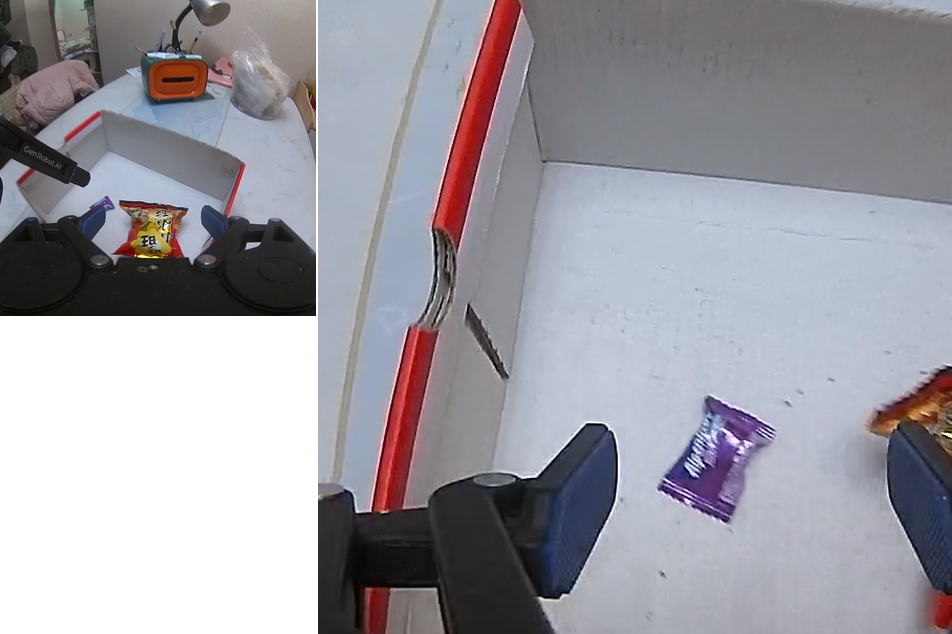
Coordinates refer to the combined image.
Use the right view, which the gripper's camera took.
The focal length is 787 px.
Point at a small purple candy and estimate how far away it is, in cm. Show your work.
Location: (717, 455)
Edges: (692, 507), (743, 411)
Size in pixels = √((743 - 692)² + (507 - 411)²) = 109 px
True size ≈ 4.0 cm
Distance = focal length × true size / size in pixels = 787 × 4.0 / 109 = 28.9 cm
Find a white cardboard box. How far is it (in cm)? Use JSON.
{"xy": [825, 280], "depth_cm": 32.2}
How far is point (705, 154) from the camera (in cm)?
32.0
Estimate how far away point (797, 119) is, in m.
0.299
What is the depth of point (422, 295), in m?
0.299
